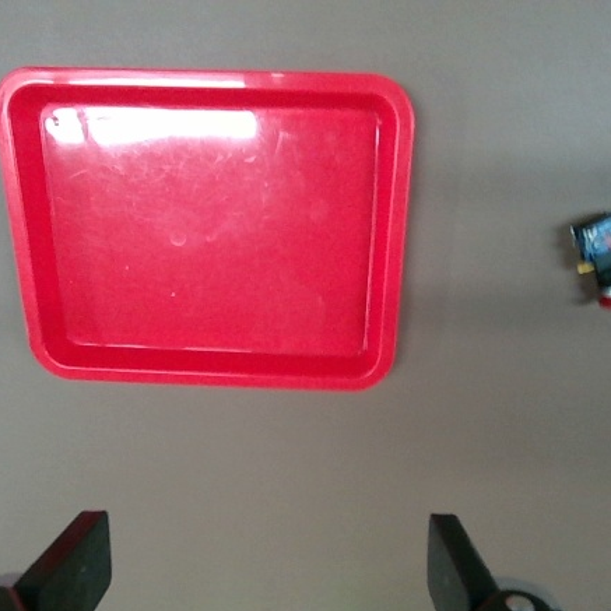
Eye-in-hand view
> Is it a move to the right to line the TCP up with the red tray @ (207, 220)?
No.
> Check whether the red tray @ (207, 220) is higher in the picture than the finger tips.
Yes.
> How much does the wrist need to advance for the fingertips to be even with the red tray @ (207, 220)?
About 325 mm.
